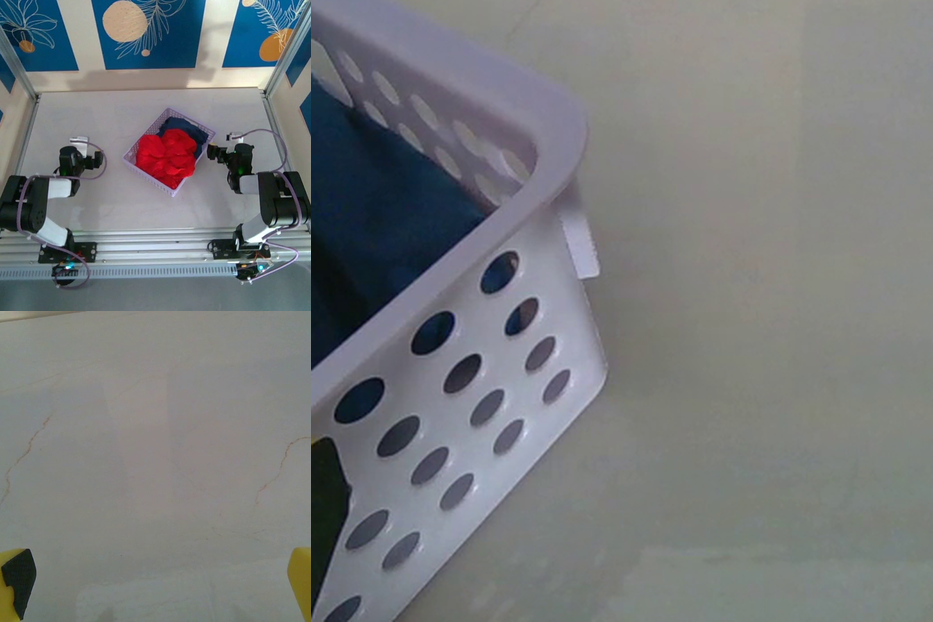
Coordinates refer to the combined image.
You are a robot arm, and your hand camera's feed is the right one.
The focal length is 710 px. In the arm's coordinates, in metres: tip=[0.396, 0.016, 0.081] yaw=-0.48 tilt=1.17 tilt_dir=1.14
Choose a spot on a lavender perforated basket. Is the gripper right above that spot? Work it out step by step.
Lavender perforated basket: at (374, 22)
Spot straight below the gripper: (716, 596)
Error right in the picture ≈ -0.063 m
Error up in the picture ≈ 0.091 m
Picture right, in the arm's axes = (cos(yaw), sin(yaw)) = (cos(-0.48), sin(-0.48)) = (0.887, -0.462)
Picture up, in the arm's axes = (-sin(yaw), cos(yaw)) = (0.462, 0.887)
Move = error right · picture right + error up · picture up = -0.063 · (0.887, -0.462) + 0.091 · (0.462, 0.887) = (-0.014, 0.110) m
Goal = tip + move = (0.396, 0.016) + (-0.014, 0.110) = (0.382, 0.126) m
Distance to move = √((-0.014)² + 0.110²) = 0.111 m
Lined up (within 0.02 m)? 0.111 ≥ 0.02, so no
